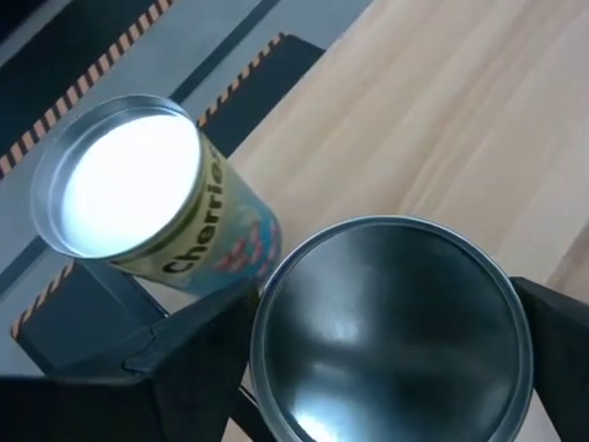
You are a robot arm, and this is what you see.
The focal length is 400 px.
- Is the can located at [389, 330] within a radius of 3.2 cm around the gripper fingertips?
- Yes.
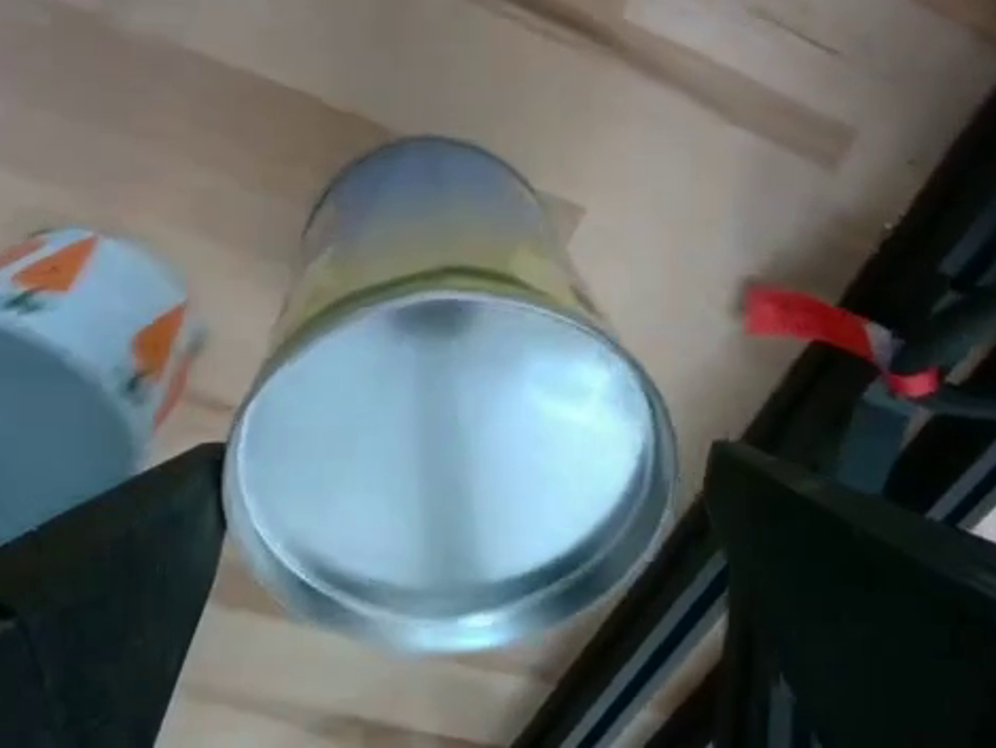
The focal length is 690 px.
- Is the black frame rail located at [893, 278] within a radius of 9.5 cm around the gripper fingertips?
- No.
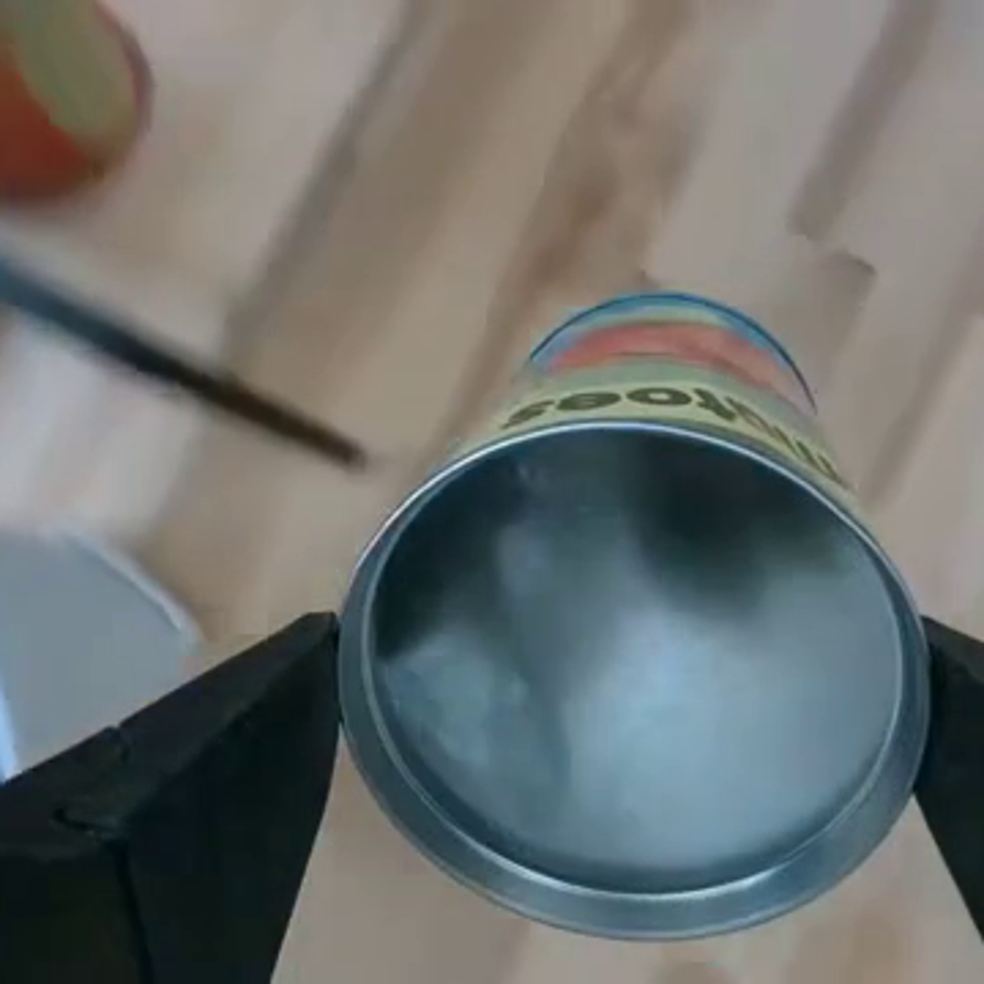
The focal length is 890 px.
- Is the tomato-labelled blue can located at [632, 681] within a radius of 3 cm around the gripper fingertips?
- Yes.
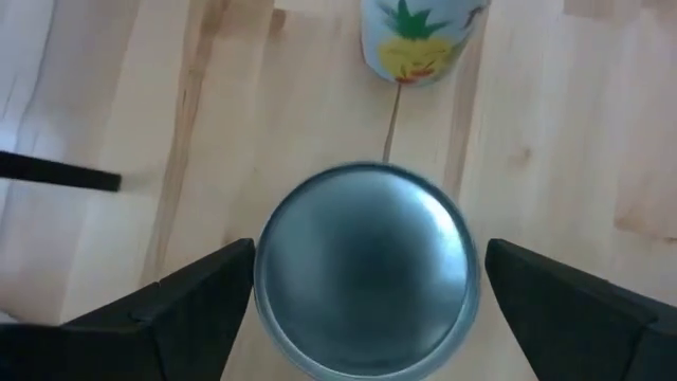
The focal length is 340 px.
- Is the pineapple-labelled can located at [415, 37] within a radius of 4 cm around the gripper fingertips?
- No.
